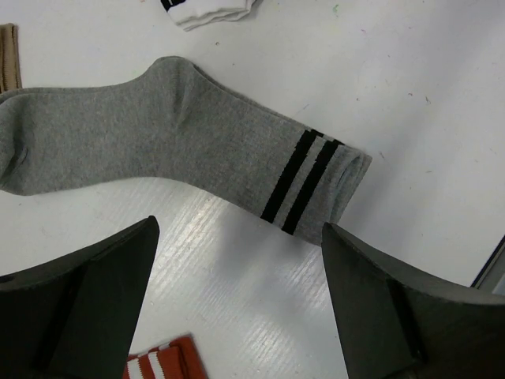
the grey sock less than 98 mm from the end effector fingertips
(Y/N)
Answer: N
